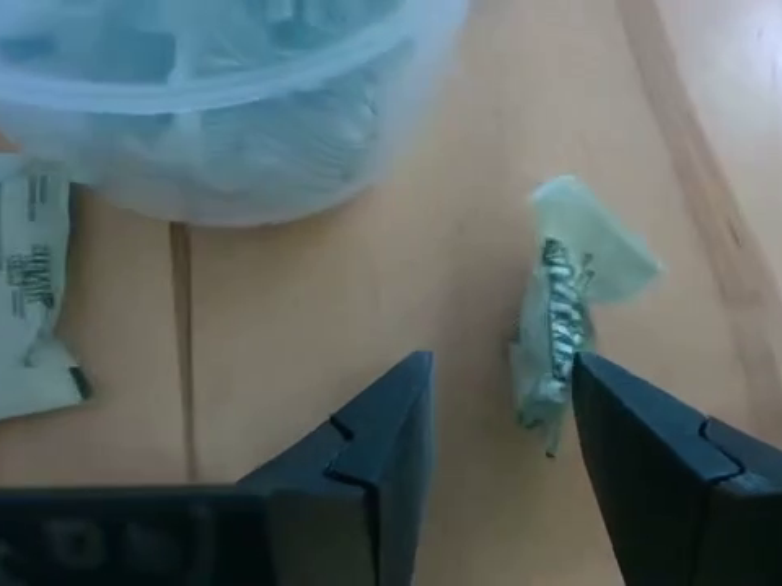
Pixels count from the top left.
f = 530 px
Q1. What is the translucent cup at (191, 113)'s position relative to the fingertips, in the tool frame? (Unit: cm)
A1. left by 3.9cm / up by 5.4cm / back by 3.7cm

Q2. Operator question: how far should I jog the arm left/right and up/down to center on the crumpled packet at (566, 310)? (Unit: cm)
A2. right by 0.9cm / up by 1.5cm

